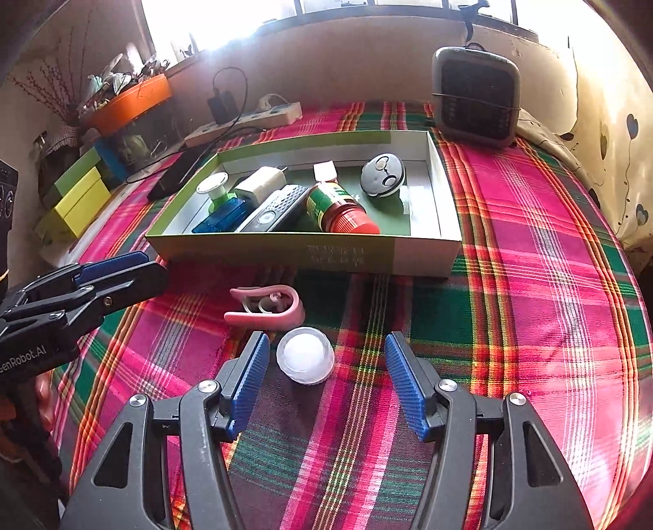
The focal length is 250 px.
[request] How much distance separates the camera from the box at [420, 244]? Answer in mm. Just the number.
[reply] 127
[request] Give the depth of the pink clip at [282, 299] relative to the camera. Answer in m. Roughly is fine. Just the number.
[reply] 0.14
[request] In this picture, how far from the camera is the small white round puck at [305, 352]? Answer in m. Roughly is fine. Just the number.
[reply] 0.12
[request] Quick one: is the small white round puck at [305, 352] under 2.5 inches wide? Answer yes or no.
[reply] yes
